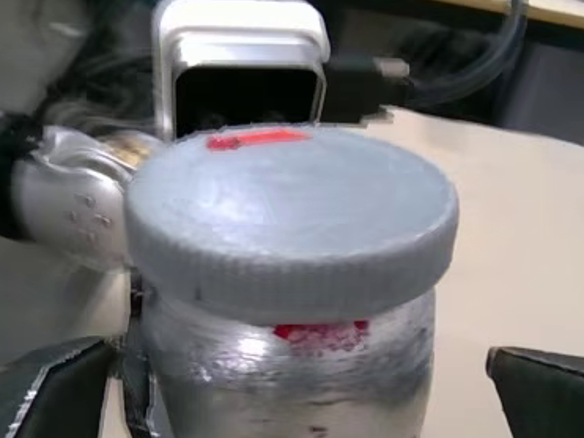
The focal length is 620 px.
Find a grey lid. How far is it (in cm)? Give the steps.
Pixel: (328, 227)
Opposite edges: (128, 224), (457, 224)
Apparent span = 457 − 128 = 329 px
Physical span ≈ 4.5 cm
Distance = focal length × physical span ÷ apparent span = 620 × 4.5 ÷ 329 = 8.5 cm
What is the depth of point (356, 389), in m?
0.09
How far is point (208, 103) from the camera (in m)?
0.18
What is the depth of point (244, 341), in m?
0.08
